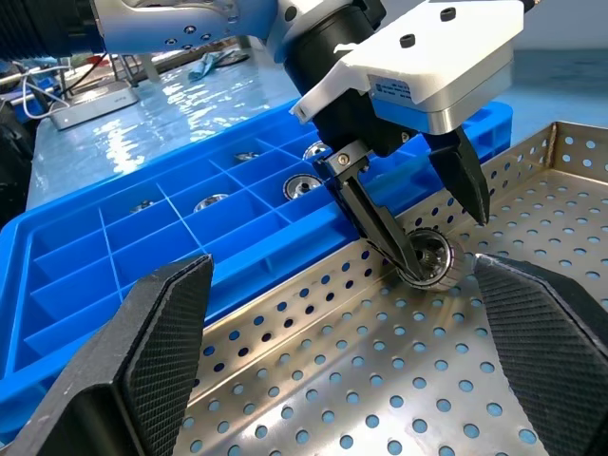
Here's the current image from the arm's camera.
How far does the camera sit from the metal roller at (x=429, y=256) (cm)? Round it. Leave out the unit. 22
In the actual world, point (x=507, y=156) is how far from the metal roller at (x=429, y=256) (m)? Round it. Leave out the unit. 0.11
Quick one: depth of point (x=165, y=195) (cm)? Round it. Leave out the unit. 35
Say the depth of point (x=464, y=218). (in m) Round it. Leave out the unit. 0.27
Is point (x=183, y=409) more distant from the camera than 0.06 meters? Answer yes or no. yes
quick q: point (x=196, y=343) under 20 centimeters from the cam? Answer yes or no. yes
